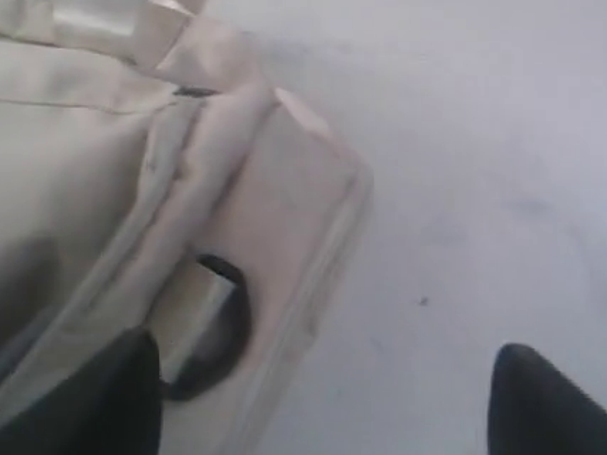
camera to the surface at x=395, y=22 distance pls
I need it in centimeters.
52 cm
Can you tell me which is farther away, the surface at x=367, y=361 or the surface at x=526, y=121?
the surface at x=526, y=121
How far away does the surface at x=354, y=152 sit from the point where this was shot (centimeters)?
47 cm
